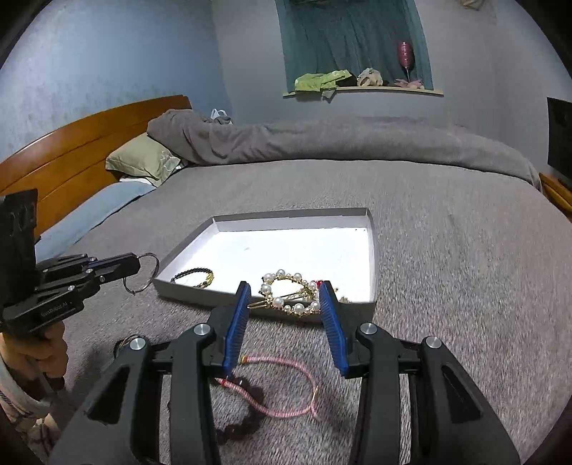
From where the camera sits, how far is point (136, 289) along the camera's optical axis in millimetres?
304

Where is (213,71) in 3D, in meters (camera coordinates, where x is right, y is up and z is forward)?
(-0.753, 1.766, 1.815)

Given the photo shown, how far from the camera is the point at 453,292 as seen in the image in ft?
0.63

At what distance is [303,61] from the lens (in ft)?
6.18

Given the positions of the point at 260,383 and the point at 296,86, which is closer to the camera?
the point at 260,383

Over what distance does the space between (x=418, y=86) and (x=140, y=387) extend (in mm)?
2469

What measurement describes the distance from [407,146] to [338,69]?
222.7cm

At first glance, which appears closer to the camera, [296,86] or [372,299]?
[372,299]

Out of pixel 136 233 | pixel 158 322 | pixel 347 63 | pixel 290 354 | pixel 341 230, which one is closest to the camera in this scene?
pixel 290 354

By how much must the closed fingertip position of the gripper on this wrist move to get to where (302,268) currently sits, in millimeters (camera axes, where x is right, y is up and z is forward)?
(24, -8, 157)

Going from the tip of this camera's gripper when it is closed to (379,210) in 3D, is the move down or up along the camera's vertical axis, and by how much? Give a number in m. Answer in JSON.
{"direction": "up", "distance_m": 0.082}

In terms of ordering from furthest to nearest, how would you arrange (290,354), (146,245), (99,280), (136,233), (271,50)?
1. (271,50)
2. (136,233)
3. (146,245)
4. (290,354)
5. (99,280)

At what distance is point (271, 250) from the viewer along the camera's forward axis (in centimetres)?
33.7

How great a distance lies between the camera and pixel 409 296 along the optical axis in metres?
0.21

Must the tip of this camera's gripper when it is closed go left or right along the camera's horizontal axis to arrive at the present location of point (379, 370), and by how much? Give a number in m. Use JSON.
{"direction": "right", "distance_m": 0.029}

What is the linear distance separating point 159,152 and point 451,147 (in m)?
1.31

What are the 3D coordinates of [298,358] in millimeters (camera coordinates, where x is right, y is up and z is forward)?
(14, -112, 176)

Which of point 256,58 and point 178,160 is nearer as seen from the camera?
point 178,160

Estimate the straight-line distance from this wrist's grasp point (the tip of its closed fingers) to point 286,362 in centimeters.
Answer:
8.9

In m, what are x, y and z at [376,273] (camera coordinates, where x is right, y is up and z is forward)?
(0.093, -0.039, 0.205)

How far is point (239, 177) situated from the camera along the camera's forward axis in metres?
0.74

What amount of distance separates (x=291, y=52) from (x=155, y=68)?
4.410 feet

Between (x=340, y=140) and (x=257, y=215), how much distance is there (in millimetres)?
504

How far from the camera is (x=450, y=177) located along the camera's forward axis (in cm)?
46.2

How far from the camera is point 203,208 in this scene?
56.3 centimetres

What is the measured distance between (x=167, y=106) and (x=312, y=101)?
1377mm

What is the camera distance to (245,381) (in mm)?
155
